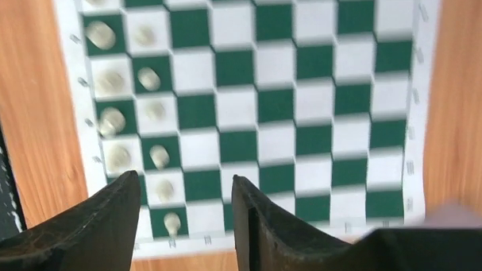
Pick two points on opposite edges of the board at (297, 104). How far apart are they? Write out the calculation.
True span: about 33.5 cm
Opposite edges: (74, 104), (427, 104)
Span in the image = 427 - 74 = 353 px
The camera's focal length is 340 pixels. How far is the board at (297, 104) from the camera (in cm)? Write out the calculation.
Distance from the camera = focal length * true span / span in the image = 340 * 33.5 / 353 = 32.3 cm
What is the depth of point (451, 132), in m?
0.336
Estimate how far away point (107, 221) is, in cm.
9.6
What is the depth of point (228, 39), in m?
0.301
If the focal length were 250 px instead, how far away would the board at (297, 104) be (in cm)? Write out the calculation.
Distance from the camera = focal length * true span / span in the image = 250 * 33.5 / 353 = 23.7 cm
